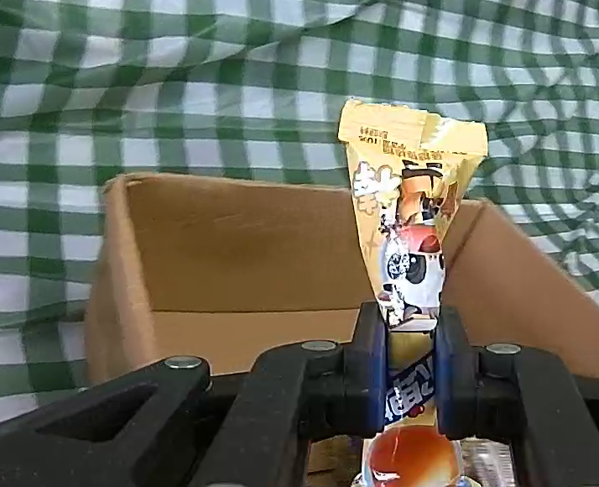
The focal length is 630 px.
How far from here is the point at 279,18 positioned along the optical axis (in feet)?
1.911

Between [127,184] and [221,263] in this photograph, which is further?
[221,263]

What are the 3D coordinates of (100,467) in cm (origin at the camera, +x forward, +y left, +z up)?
(7.1, 2.5, -2.8)

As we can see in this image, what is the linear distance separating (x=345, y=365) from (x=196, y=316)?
1.045ft

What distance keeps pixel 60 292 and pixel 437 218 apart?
0.344 metres

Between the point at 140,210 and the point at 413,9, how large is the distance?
0.468 m

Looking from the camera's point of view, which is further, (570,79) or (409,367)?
(570,79)

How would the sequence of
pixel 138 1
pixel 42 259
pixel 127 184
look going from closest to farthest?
1. pixel 127 184
2. pixel 42 259
3. pixel 138 1

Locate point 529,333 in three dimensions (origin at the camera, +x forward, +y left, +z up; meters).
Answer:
(0.417, -0.160, -0.067)

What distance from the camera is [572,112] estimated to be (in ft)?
2.758

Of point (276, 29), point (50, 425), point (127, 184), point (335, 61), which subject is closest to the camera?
point (50, 425)

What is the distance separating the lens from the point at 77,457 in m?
0.072

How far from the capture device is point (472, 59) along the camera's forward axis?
29.24 inches

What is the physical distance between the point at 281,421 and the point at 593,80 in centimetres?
95.8

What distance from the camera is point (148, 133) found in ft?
1.878

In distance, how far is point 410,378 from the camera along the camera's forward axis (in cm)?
13.6

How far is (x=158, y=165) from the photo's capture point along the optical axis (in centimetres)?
56.2

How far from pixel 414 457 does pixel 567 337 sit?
29.4 cm

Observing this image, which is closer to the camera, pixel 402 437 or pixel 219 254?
pixel 402 437

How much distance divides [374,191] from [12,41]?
0.436 meters

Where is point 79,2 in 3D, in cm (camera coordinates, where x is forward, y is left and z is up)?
(48.8, 19.8, 19.8)

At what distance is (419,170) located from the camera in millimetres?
144

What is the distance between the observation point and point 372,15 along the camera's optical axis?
2.141ft
